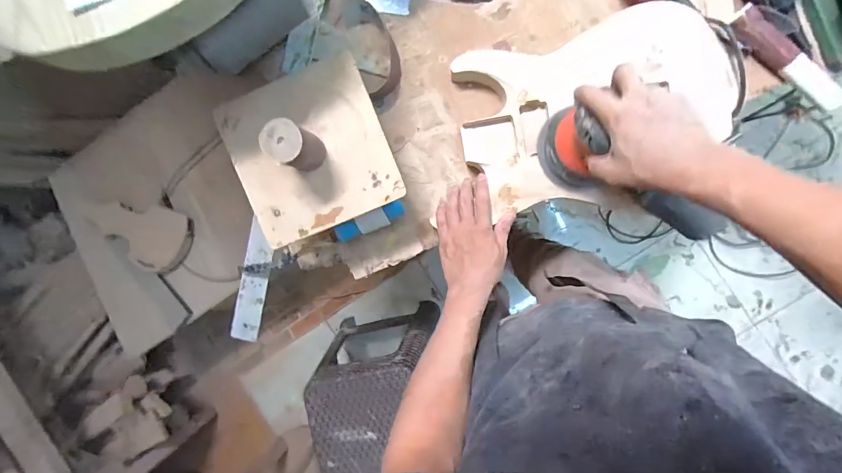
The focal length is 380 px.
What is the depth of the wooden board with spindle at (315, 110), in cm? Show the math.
Endpoints: (279, 79), (341, 224)
Physical span ≈ 19.2 cm
Span in pixels = √((341 − 279)² + (224 − 79)²) = 158 px
Distance = focal length × physical span / span in pixels = 380 × 19.2 / 158 = 46.2 cm
